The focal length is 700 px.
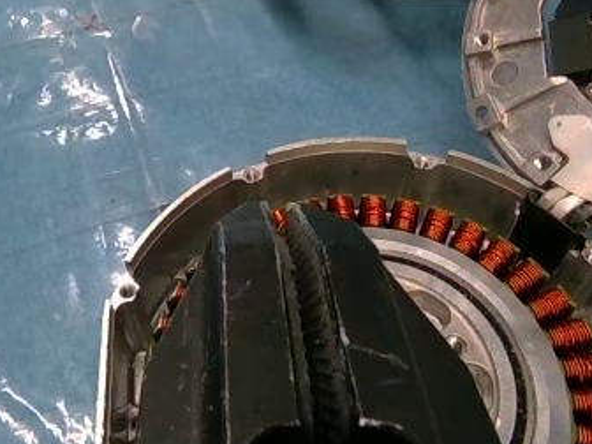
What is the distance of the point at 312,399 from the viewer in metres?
0.069

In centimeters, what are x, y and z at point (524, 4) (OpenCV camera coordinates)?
(4.9, -4.7, 15.6)

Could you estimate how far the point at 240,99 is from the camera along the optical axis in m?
0.194

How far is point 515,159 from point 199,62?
0.097m

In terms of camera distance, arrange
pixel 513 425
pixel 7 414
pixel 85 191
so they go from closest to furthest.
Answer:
pixel 513 425
pixel 7 414
pixel 85 191

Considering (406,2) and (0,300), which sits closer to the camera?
(0,300)

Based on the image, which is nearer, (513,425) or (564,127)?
(513,425)

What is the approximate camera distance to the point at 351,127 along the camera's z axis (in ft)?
0.619

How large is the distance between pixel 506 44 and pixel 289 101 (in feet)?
0.201

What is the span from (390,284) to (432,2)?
6.53 inches

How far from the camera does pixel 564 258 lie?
0.140 m

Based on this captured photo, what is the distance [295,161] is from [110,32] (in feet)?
0.328

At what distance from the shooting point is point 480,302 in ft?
0.433

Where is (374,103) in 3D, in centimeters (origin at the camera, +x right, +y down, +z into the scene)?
(2.1, -3.2, 19.5)

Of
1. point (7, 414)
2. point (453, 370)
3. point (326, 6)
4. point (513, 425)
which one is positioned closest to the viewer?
point (453, 370)

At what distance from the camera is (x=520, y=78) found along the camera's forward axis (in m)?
0.152

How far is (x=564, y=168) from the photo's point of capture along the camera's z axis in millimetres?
139

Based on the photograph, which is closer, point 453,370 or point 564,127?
point 453,370

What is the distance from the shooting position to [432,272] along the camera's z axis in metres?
0.135

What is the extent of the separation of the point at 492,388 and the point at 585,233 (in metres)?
0.035

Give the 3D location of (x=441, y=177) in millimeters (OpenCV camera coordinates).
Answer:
(29, -9, 146)

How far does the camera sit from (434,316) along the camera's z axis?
0.134 meters

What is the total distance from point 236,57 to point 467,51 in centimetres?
7.3
